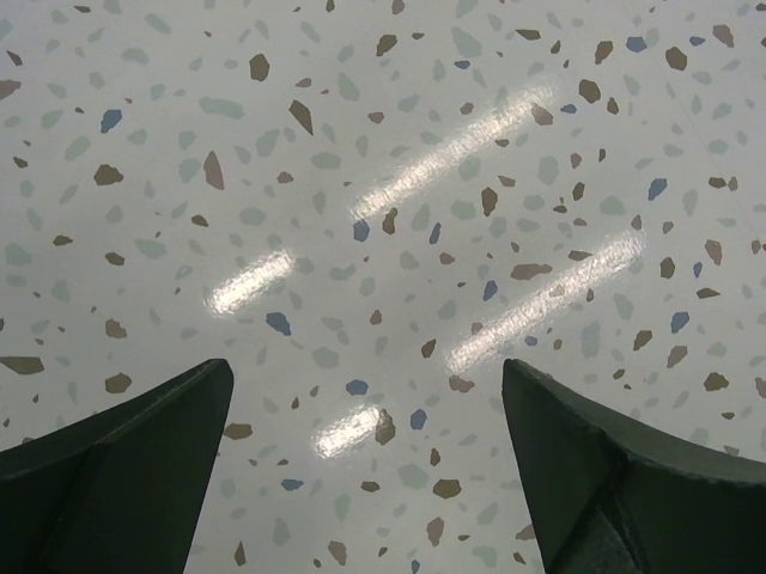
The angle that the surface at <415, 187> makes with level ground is 0°.
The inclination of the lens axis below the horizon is 87°.
